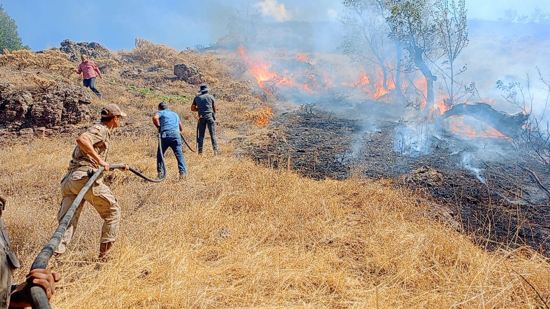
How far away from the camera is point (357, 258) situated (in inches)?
129

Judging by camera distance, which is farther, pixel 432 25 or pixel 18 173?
pixel 432 25

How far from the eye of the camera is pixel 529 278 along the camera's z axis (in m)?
2.70

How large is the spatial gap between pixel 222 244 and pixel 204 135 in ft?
14.6

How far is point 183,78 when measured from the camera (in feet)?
55.2

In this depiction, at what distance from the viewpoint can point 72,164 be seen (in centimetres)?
308

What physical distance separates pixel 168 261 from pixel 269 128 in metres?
7.54

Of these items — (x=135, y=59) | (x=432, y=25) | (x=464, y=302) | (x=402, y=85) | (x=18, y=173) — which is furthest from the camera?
(x=135, y=59)

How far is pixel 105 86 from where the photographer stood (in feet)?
43.8

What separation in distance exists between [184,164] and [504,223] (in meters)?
5.52

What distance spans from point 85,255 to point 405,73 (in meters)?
17.3

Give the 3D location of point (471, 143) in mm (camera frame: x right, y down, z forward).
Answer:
(5399, -294, 7734)

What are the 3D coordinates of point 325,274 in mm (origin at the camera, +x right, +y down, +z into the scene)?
(517, 1223, 2854)

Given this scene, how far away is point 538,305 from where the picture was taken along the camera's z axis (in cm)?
204

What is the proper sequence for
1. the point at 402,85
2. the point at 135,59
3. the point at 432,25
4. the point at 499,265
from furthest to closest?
the point at 135,59 → the point at 402,85 → the point at 432,25 → the point at 499,265

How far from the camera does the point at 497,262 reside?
2930 mm

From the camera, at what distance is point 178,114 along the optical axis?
432 inches

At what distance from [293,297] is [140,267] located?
5.24 ft

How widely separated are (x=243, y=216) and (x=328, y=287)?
5.95 ft

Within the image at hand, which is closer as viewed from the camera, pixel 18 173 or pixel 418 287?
pixel 418 287

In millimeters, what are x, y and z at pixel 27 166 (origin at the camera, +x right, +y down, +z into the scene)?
(-5060, 253, 5738)

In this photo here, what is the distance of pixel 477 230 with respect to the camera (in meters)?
3.79

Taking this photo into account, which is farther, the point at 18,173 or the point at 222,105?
the point at 222,105
